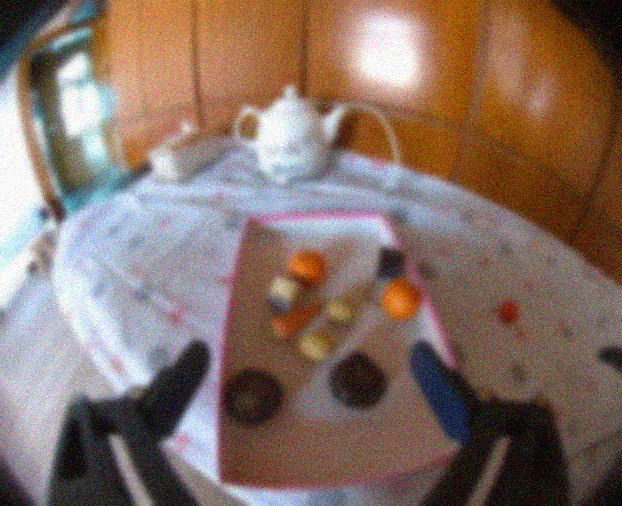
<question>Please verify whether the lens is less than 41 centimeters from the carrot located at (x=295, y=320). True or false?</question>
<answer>true</answer>
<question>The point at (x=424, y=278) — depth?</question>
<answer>27.7 centimeters</answer>
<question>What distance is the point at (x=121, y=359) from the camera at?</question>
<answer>19.9 centimeters</answer>
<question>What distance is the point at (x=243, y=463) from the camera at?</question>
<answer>13.4 centimeters</answer>
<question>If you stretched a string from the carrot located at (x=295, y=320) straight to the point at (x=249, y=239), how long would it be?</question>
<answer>14.3 centimeters</answer>
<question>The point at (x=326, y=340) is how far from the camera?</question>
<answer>19.6 centimeters</answer>
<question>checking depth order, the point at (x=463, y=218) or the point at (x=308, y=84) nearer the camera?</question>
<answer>the point at (x=463, y=218)</answer>
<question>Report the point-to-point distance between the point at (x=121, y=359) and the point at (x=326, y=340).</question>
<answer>23.4 centimeters</answer>
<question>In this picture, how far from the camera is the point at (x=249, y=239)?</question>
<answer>30.5 centimeters</answer>
